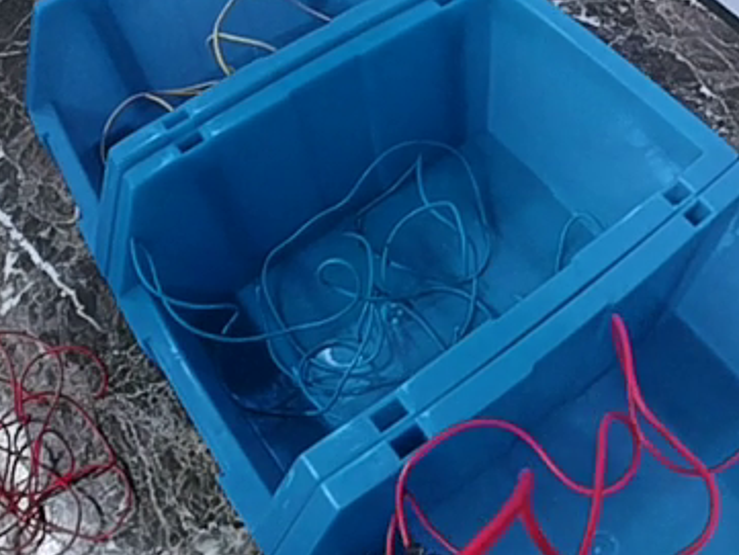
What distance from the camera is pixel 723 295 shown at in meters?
0.292

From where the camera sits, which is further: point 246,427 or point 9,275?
point 9,275

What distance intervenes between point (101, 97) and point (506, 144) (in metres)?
0.248

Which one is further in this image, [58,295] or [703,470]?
[58,295]

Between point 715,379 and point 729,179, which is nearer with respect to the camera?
point 729,179

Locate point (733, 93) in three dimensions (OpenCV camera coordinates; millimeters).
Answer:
(237, -118, 403)

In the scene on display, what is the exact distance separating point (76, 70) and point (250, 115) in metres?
0.165

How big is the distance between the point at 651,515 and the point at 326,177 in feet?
0.740

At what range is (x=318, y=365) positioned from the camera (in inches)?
13.61

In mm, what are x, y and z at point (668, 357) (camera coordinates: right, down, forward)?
(148, 41, 327)

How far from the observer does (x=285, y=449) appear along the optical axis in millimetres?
328

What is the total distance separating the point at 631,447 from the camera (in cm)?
30.9

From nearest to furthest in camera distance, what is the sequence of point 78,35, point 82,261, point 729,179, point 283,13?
point 729,179 < point 78,35 < point 82,261 < point 283,13

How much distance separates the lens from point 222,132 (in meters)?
0.281

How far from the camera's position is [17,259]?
0.399 metres

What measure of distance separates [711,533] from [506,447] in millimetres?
107

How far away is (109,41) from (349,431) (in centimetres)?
28.6

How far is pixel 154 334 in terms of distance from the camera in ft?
0.999

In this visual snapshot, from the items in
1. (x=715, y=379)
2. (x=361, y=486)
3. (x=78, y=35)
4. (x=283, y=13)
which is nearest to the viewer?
(x=361, y=486)

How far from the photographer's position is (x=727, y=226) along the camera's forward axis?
0.259 metres

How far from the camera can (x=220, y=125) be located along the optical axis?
282 millimetres

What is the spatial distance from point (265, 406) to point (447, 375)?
0.142 m

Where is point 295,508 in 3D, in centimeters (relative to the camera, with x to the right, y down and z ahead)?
(-2.5, 7.7, 22.6)
